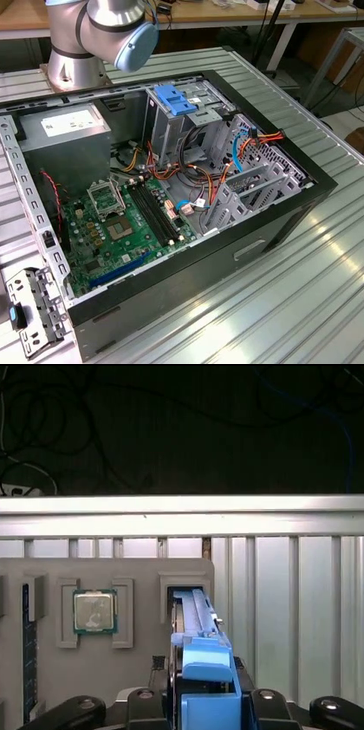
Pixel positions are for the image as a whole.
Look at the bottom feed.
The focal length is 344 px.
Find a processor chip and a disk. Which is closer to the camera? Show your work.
Processor chip: at (95, 611), depth ≈ 28.7 cm
Disk: at (193, 618), depth ≈ 18.9 cm
Depths: 18.9 < 28.7
Answer: disk
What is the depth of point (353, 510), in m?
0.312
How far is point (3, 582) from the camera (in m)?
0.294
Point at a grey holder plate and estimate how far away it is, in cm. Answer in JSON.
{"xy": [134, 664], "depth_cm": 30.1}
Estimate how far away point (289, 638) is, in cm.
31.4
